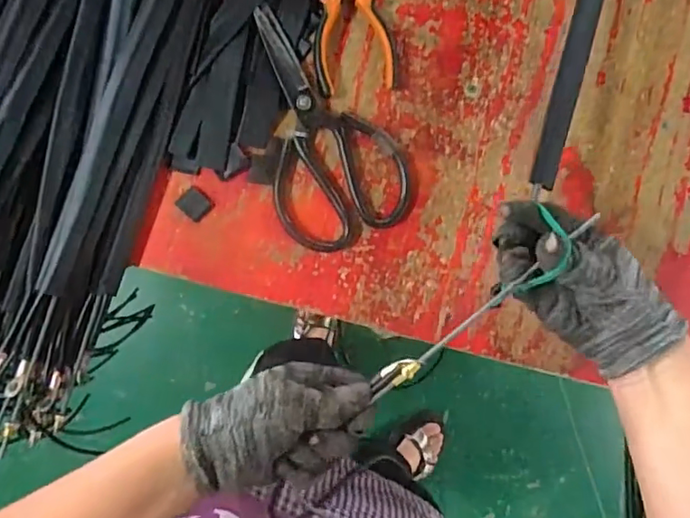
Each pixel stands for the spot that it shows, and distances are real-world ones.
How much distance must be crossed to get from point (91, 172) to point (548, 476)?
123.5 cm

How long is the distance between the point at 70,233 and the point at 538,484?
1215mm

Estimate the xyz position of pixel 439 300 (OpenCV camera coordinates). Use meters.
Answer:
(0.085, 0.037, 0.491)

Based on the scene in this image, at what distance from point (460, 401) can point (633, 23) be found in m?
0.970

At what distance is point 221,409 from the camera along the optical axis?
32.7 cm

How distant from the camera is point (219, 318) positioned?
1272 mm

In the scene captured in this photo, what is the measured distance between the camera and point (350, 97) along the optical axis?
18.83 inches

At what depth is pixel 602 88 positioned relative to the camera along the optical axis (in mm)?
479

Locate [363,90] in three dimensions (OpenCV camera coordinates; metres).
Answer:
(0.016, -0.151, 0.479)

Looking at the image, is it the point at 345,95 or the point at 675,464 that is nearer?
the point at 675,464

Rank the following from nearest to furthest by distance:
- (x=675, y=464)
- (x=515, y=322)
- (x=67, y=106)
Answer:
(x=675, y=464) → (x=67, y=106) → (x=515, y=322)

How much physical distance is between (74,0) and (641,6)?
49.1cm

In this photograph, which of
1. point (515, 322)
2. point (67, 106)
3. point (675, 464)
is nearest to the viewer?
point (675, 464)

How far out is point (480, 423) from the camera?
1.282 m

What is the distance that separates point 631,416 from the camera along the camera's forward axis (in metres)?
0.343

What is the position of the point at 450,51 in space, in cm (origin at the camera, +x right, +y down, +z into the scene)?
(9.5, -18.7, 47.8)

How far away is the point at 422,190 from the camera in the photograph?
19.03 inches

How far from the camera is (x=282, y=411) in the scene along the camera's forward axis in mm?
319

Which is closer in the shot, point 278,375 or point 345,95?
point 278,375

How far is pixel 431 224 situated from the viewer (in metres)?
0.486

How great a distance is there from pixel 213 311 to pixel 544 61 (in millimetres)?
981

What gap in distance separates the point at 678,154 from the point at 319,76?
333 millimetres

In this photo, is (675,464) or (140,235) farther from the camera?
(140,235)
